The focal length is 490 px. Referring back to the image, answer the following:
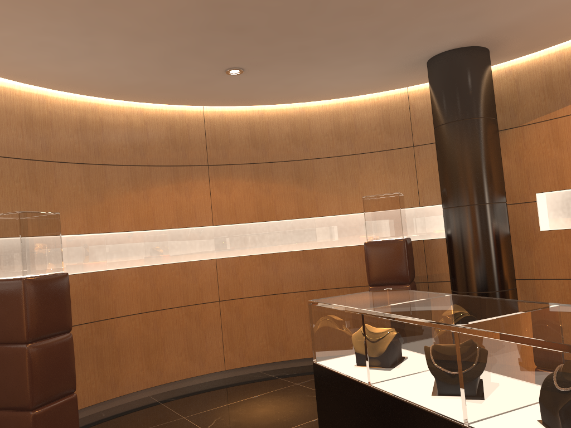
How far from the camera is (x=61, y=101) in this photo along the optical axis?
511 cm

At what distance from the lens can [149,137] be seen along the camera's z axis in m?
5.76

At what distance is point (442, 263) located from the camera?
232 inches

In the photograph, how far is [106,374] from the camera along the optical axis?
518 centimetres

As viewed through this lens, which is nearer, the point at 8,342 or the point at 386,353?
the point at 386,353

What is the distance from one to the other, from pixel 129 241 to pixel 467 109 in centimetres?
381

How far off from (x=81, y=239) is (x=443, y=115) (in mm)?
3903

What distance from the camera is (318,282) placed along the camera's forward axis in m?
6.24

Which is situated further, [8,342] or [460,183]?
[460,183]

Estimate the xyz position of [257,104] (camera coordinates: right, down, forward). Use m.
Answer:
(-0.34, -1.36, 6.16)

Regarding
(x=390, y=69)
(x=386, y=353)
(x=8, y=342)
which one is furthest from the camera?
(x=390, y=69)

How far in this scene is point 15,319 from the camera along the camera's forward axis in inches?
144

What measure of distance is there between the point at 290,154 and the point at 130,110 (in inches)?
78.5

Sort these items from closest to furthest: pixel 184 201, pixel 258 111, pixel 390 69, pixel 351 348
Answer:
pixel 351 348 < pixel 390 69 < pixel 184 201 < pixel 258 111

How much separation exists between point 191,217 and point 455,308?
417 centimetres

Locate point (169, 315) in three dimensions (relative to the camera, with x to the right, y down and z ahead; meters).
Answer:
(-1.34, 1.17, 5.70)

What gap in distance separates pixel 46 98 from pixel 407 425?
15.1 ft

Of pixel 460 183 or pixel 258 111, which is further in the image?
pixel 258 111

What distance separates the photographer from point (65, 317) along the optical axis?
13.0 feet

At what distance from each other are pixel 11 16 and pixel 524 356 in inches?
146

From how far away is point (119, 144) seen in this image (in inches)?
218

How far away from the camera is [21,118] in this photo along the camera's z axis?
15.6 feet

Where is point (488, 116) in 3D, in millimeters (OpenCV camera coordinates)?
(1966, -949, 4797)
